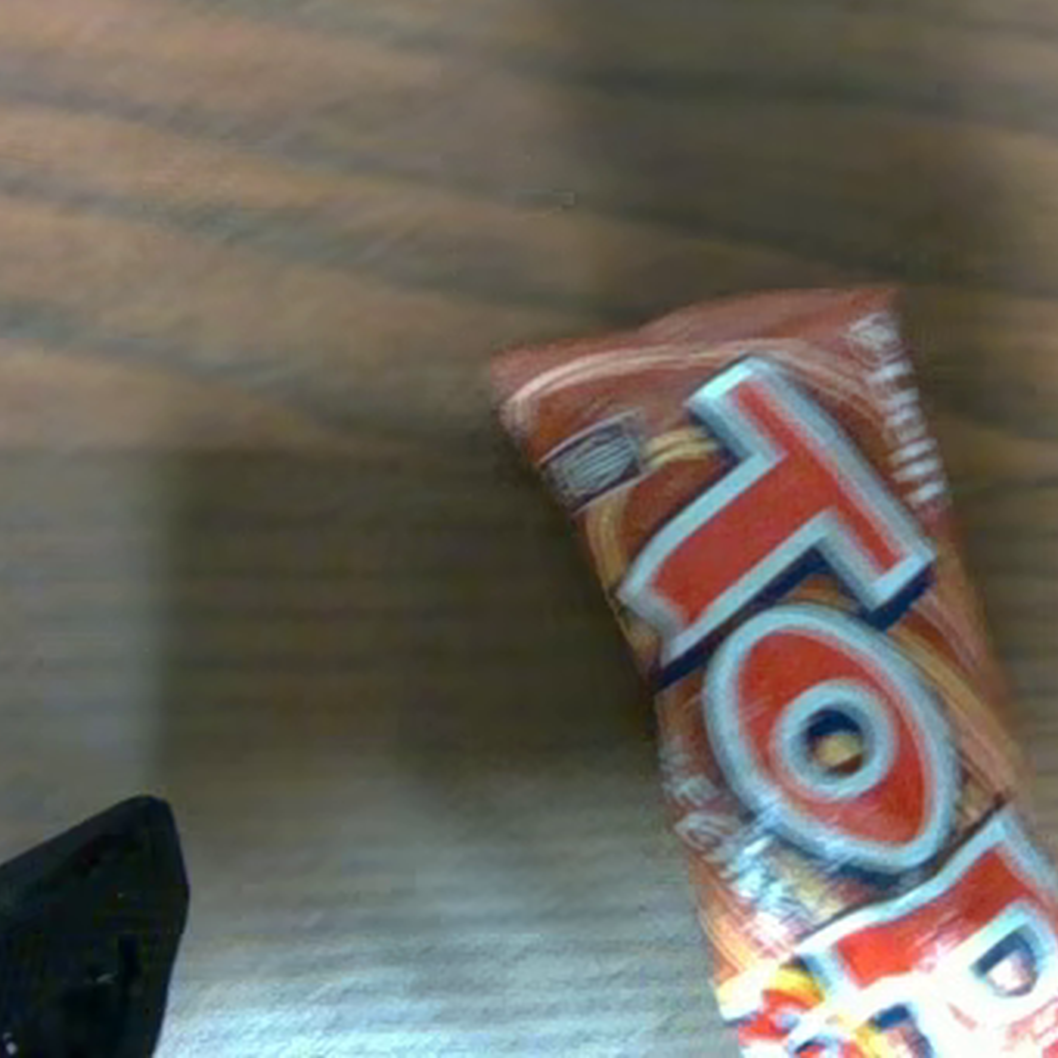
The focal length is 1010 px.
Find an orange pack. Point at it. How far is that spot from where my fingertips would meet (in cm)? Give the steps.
Where the fingertips would meet: at (638, 859), depth ~ 9.5 cm
Orange pack: at (718, 432), depth ~ 11.6 cm
Forward = object depth - fingertip depth = 11.6 - 9.5 = 2.1 cm
Right of the fingertips ~ 0.9 cm
Down from the fingertips ~ -4.2 cm
Straight-line distance = sqrt(forward**2 + right**2 + down**2) = sqrt(2.1**2 + 0.9**2 + (-4.2)**2) = 4.8 cm
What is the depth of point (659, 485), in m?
0.116
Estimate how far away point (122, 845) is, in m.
0.086
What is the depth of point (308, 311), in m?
0.130
